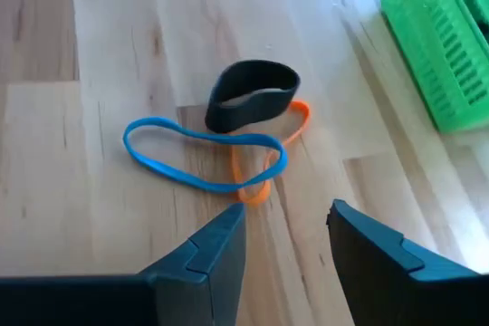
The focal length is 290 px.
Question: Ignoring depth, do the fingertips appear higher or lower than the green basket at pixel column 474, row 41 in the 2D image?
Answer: lower

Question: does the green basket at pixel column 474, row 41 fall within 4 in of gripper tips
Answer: nope

